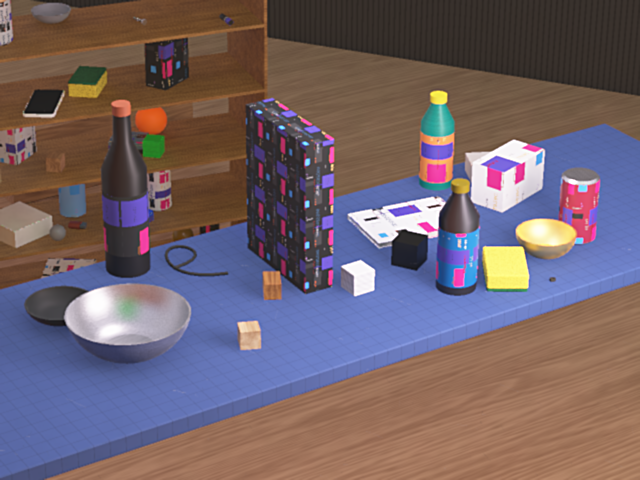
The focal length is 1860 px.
Kindly provide the distance between the spot at (620,125) and the cube at (249,335). Measure in m. about 3.00 m
Find the distance between the cube at (249,335) and the camera. Measure in m. about 2.91 m
camera to the bowl at (128,321) distance pls
Measure in m. about 2.97 m
How much more depth does the spot at (474,426) have than the block at (271,285) in m? about 1.11 m
Is the spot at (395,471) or the spot at (69,321) the nearer one? the spot at (69,321)
If you stretched a string from the spot at (474,426) straight to the block at (271,285), how long would it be in m? about 1.24 m
